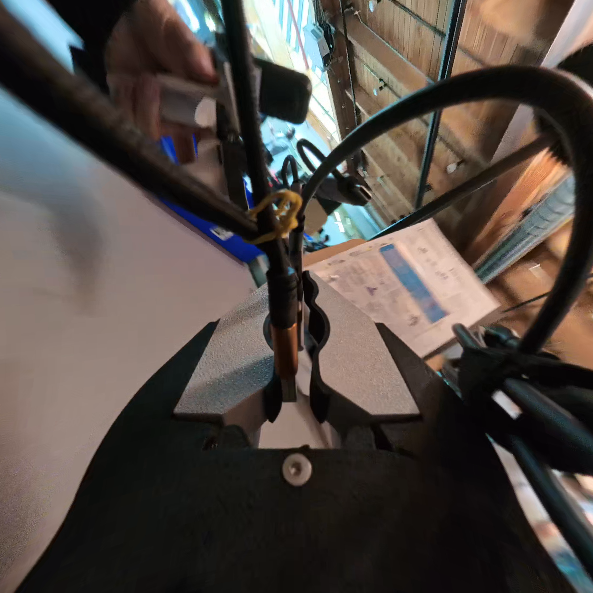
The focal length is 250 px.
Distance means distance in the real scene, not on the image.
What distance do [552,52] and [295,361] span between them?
6.877 ft

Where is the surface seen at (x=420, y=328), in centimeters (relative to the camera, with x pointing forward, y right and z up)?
(53.1, 26.6, -6.8)

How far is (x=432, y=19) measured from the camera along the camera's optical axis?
301.3cm

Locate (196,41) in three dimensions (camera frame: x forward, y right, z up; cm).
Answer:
(17.4, -7.0, 17.8)

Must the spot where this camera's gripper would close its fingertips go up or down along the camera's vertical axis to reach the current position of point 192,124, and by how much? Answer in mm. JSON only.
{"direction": "up", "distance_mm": 134}

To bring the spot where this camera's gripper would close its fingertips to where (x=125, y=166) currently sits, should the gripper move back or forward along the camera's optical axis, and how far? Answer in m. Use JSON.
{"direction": "back", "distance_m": 0.111}

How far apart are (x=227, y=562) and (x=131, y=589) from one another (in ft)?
0.045

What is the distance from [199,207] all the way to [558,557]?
22.709ft

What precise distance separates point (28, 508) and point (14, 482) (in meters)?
0.014

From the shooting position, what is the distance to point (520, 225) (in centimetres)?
242.0

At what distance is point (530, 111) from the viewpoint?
1483 mm

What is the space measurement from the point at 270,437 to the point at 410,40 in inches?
203.92

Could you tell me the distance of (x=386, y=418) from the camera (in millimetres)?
63

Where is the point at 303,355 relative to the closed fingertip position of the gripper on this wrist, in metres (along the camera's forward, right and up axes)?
(0.488, 0.019, -0.166)

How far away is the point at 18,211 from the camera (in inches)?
7.38

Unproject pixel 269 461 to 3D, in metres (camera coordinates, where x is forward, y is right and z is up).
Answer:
(0.051, -0.006, -0.034)

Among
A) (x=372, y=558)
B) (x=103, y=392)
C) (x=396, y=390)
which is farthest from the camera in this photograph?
(x=103, y=392)

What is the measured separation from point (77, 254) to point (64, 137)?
0.168 m

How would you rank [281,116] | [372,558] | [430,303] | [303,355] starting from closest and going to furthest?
1. [372,558]
2. [281,116]
3. [430,303]
4. [303,355]

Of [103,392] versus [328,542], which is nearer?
[328,542]

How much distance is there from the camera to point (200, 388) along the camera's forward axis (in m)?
0.070

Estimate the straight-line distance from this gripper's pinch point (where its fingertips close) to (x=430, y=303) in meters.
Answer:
0.510

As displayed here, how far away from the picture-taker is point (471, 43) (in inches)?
107.45

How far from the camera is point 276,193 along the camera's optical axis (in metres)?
0.065

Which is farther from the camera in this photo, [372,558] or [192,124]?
[192,124]

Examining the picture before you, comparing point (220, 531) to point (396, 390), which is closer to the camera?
point (220, 531)

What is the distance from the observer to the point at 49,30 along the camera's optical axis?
0.373 m
